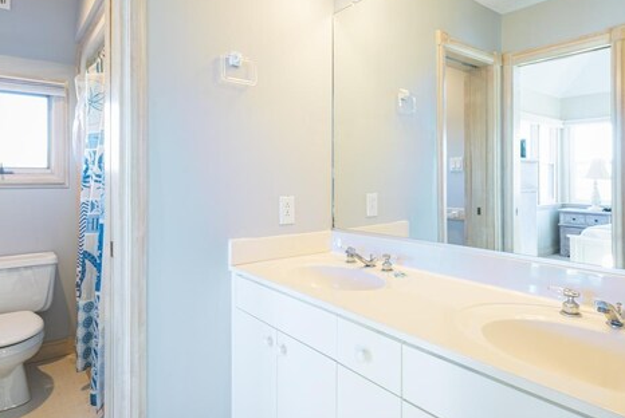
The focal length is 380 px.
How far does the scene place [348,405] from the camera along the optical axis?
108 cm

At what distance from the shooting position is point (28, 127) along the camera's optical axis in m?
2.63

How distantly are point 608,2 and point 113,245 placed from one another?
1740 mm

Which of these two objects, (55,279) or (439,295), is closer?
(439,295)

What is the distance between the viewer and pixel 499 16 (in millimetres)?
1262

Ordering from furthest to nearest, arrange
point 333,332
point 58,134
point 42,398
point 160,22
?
point 58,134 > point 42,398 > point 160,22 > point 333,332

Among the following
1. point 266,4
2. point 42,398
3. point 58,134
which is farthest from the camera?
point 58,134

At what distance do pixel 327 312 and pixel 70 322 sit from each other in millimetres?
2439

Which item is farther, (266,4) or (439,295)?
(266,4)

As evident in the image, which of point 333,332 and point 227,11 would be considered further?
point 227,11

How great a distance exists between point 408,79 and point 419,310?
3.43 ft

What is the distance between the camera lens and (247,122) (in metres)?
1.60

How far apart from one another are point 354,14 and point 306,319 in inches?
56.0

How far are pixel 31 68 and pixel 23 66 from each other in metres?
0.04

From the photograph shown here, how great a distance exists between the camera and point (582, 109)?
1.07m

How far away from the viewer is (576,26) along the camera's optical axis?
1082 millimetres

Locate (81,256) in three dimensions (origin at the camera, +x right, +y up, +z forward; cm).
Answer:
(-135, -27, 230)

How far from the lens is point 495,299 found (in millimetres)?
1168

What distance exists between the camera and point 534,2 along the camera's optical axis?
118 centimetres

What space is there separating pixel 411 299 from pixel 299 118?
3.24ft

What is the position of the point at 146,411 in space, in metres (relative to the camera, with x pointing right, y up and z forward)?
(-0.58, -0.71, 1.43)

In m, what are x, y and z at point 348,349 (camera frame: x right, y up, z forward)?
(0.10, -0.38, 1.07)

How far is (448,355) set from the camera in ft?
2.66
